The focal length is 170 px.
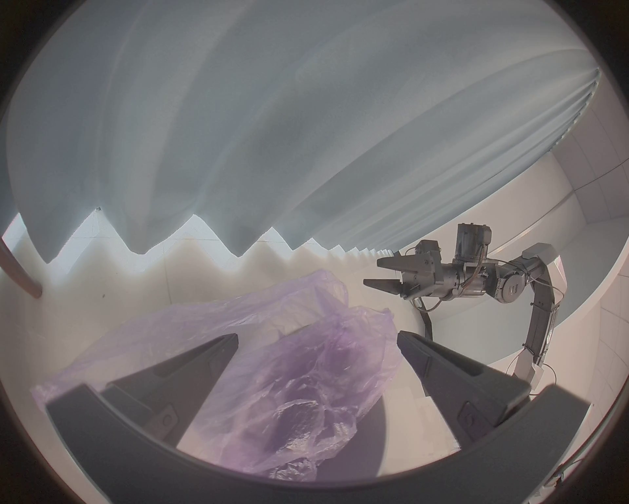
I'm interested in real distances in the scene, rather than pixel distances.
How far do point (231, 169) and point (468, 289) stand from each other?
459 mm

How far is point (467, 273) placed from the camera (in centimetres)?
22.4

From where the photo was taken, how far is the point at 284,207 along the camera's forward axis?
28.7cm

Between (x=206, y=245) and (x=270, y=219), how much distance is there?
0.190m

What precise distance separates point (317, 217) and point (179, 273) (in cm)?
36.8

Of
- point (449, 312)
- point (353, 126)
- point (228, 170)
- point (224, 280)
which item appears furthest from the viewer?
point (449, 312)

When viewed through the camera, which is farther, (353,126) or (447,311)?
(447,311)

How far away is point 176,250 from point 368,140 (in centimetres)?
40.9

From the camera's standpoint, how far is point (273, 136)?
0.735ft

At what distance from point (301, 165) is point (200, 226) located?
0.296 metres

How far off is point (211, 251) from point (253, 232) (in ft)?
0.436

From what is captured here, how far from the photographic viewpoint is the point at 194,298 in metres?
0.287

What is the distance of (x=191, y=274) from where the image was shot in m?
0.303

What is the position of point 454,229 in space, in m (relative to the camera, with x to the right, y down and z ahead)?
(1.587, -0.254, 1.587)

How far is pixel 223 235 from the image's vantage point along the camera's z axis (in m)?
0.345

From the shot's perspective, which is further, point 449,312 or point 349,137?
point 449,312

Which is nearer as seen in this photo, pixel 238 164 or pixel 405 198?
pixel 238 164

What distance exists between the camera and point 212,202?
0.307 meters

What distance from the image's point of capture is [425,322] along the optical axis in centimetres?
183.2

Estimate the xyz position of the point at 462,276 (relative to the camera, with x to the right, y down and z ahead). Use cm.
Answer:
(24.6, 4.0, 22.6)

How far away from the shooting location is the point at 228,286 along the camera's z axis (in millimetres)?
360

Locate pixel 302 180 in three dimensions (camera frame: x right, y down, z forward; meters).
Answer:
(-0.019, -0.113, 0.255)

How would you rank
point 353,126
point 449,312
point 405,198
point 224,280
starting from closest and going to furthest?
point 353,126 → point 224,280 → point 405,198 → point 449,312
